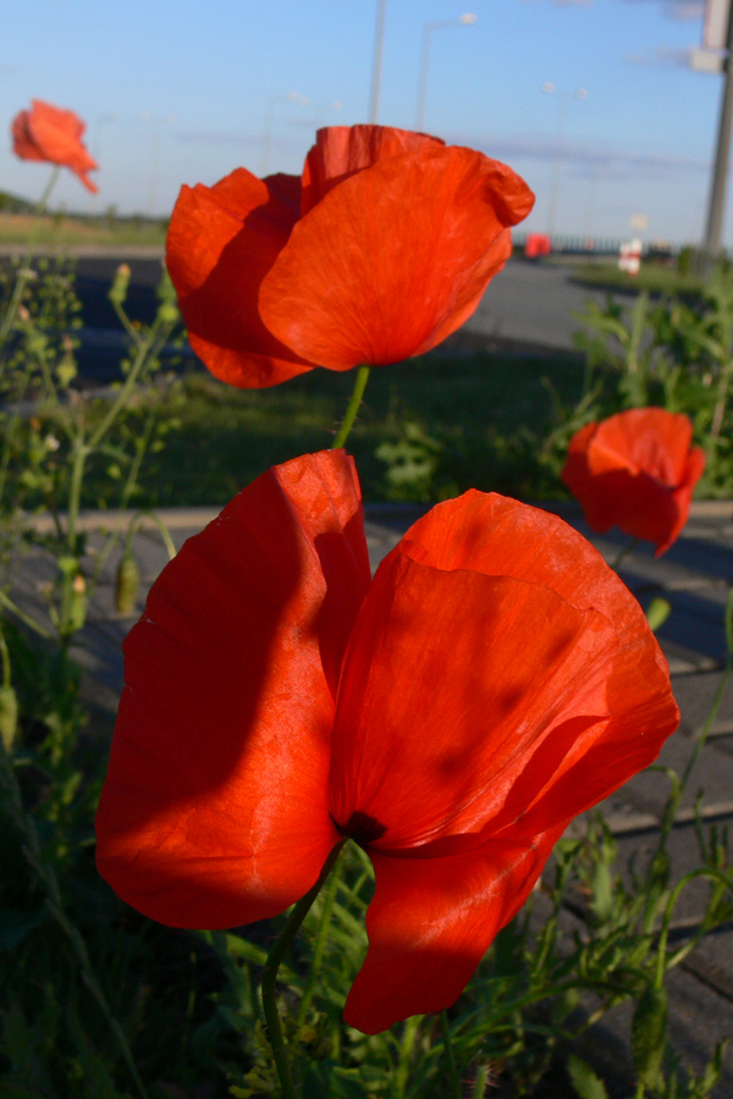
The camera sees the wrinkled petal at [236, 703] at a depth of 0.211 metres.
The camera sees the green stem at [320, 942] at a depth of 0.243 metres.
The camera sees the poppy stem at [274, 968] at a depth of 0.208 metres.
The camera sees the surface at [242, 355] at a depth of 0.306 metres.
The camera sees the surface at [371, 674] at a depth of 0.210 metres.
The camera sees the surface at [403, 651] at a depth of 0.207 metres.
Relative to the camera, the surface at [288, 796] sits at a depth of 0.215 metres.
